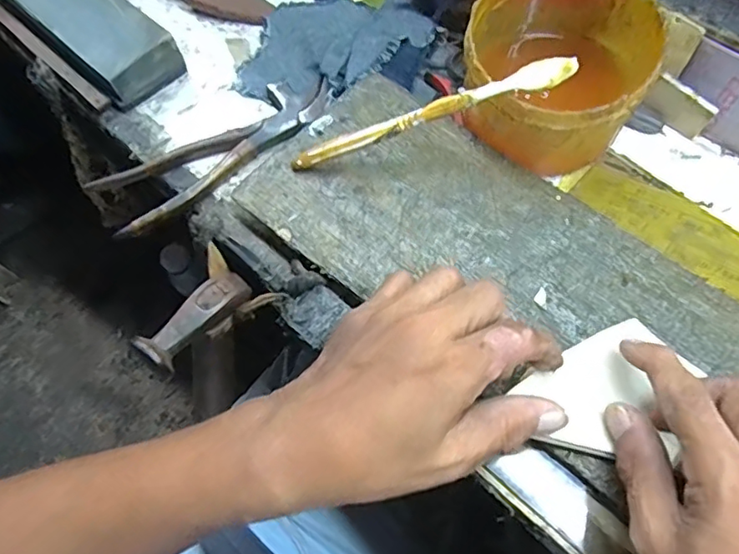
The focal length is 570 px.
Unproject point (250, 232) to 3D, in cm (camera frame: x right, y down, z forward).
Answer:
(-8.4, -3.1, 39.5)

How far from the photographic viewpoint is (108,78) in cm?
42.0

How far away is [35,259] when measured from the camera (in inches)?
51.93

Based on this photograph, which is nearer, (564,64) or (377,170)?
(564,64)

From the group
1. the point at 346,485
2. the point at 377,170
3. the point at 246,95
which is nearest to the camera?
the point at 346,485

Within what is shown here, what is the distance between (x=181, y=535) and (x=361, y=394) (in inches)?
4.49

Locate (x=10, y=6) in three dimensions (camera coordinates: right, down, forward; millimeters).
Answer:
(-302, -228, 469)

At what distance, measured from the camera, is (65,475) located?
0.290m

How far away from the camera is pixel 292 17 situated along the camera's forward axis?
1.567 ft

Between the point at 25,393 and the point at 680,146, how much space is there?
3.878 ft

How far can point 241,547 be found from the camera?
17.75 inches

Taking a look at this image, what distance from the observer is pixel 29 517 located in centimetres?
27.2

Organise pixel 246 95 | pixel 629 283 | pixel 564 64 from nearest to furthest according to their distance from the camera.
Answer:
pixel 564 64
pixel 629 283
pixel 246 95

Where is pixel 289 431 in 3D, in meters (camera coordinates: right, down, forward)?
(-0.038, 0.073, 0.264)

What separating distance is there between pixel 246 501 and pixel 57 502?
0.099 m

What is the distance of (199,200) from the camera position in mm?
399

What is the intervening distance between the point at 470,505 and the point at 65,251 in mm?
1091

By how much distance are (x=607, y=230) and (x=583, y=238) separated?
17 millimetres

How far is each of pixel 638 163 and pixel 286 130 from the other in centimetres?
25.9

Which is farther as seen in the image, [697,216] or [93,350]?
[93,350]

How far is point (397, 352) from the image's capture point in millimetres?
264

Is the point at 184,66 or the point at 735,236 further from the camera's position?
the point at 184,66

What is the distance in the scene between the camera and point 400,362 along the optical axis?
0.261m
